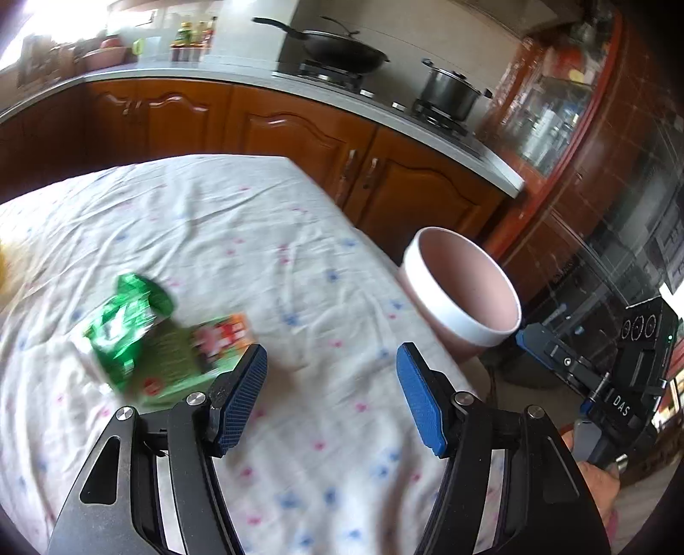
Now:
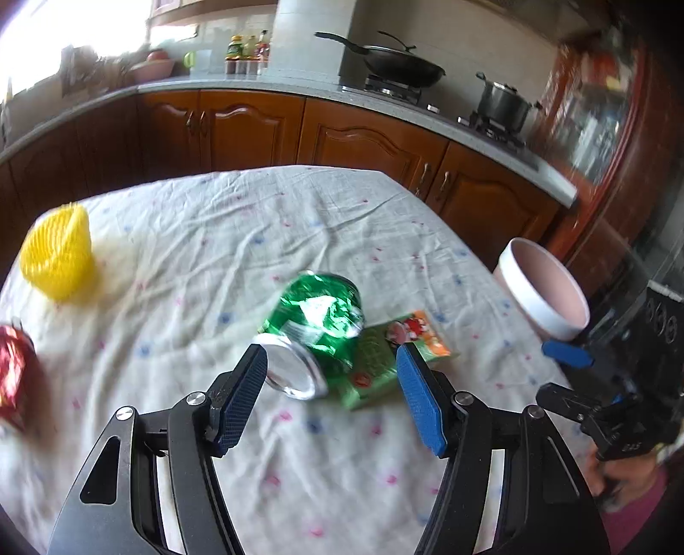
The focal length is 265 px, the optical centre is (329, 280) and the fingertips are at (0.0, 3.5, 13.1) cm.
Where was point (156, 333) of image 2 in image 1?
[30, 328]
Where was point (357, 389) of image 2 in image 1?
[146, 396]
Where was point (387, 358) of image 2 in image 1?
[190, 365]
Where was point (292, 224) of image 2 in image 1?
[159, 218]
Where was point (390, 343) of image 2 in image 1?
[195, 351]
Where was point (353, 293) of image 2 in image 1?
[151, 294]
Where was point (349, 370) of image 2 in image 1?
[129, 376]
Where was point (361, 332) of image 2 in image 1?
[157, 336]
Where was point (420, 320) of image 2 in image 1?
[236, 325]
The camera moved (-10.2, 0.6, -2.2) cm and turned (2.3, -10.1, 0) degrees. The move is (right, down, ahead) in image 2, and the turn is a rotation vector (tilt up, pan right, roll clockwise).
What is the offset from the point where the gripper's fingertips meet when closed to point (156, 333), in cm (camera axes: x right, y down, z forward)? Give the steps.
Same point in image 1: (30, 328)
Lens distortion: too large to triangulate
Estimated depth: about 17.4 cm
Right of the camera: about -13.7 cm
Down from the camera: about 4.2 cm
From the fingertips = (right, down, depth) - fingertips = (-13.7, 4.2, 17.4) - (0.0, 3.5, 13.1) = (-13.7, 0.7, 4.3) cm
Between the fingers? no
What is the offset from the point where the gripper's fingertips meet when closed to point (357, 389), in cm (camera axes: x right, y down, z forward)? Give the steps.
Same point in image 1: (146, 396)
Lens distortion: too large to triangulate
Estimated depth: about 15.0 cm
Right of the camera: about 1.7 cm
Down from the camera: about 6.6 cm
From the fingertips = (right, down, depth) - fingertips = (1.7, 6.6, 15.0) - (0.0, 3.5, 13.1) = (1.7, 3.1, 1.9) cm
Between the fingers? no
